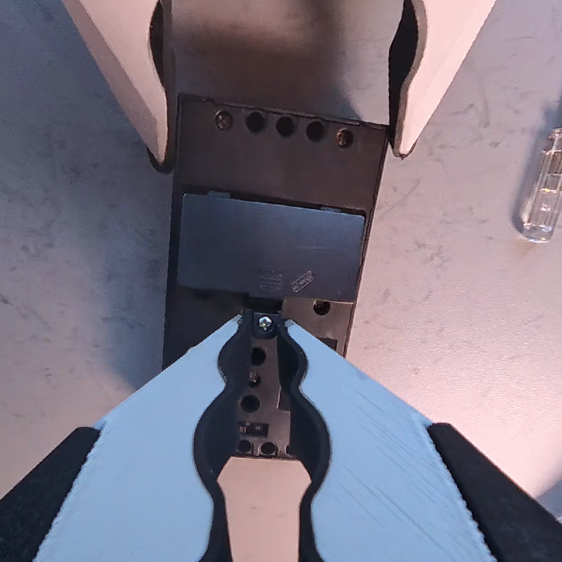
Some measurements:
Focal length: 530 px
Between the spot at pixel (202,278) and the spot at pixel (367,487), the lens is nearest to the spot at pixel (367,487).
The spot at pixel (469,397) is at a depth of 195 millimeters.
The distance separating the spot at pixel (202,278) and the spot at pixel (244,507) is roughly 104 millimeters.
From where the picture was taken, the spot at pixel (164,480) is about 79 millimeters away.
